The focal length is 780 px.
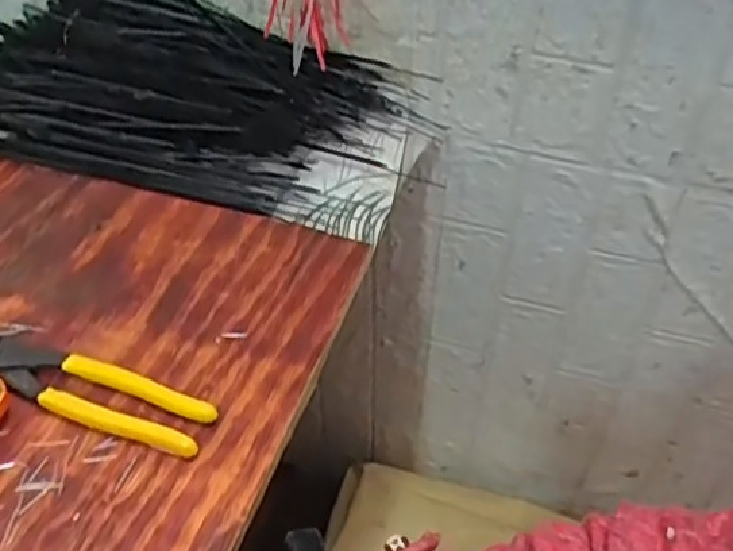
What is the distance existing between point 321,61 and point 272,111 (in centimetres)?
6.7

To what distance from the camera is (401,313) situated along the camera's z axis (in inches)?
40.56

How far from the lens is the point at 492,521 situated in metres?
1.05

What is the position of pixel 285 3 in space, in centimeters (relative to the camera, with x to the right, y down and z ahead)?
(-7.5, -25.3, 72.1)

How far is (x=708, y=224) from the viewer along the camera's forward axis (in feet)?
2.60

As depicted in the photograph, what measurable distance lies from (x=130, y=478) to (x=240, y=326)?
13.5 centimetres

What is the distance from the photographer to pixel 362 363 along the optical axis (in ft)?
3.70

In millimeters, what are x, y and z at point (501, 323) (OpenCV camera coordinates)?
(168, 59, 978)

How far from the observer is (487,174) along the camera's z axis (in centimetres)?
83.1

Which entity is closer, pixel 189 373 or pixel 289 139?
pixel 189 373

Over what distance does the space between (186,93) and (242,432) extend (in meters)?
0.37

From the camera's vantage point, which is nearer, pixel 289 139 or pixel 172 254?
pixel 172 254

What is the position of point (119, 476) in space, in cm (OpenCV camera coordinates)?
(-14.6, 11.8, 46.2)

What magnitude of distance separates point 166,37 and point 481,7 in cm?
30.4

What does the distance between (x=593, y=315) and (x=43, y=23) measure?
2.202 feet

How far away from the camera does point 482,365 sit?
1048 mm

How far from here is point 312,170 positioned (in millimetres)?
694

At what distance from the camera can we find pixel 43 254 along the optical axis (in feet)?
1.98

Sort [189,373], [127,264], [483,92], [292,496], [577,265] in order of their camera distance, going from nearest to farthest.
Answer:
[189,373]
[127,264]
[483,92]
[577,265]
[292,496]

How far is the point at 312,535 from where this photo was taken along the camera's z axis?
0.37 m

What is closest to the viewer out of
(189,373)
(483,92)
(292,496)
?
(189,373)

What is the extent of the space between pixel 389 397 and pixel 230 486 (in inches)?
28.25

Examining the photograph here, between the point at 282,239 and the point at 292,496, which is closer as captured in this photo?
the point at 282,239
